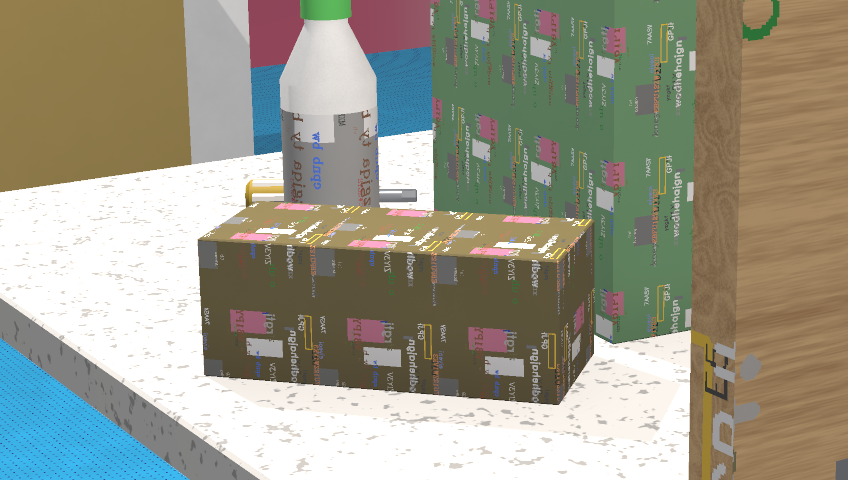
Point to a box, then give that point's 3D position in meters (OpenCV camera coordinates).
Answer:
[399,300], at (-0.012, 0.030, 0.976)

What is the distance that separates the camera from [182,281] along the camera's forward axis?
1186 mm

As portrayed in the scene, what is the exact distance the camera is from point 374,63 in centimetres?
614.2

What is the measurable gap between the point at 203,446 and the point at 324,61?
0.31 metres

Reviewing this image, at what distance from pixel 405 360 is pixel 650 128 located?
180 millimetres

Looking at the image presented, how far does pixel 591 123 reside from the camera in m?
1.04

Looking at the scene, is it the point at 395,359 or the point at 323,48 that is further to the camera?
the point at 323,48

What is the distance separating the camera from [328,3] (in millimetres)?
1162

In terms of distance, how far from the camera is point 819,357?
1.914ft

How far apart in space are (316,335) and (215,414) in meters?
0.07

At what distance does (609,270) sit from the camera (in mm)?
1047

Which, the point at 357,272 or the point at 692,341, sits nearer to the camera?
the point at 692,341

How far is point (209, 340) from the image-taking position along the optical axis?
101.2cm

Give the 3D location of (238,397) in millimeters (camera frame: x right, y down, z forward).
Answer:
(-92, 78, 986)

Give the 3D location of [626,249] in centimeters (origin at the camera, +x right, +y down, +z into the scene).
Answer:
(10.6, 0.5, 104.5)

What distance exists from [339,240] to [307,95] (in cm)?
19.5

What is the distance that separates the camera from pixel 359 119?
117.3 cm

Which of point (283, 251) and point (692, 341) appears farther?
point (283, 251)
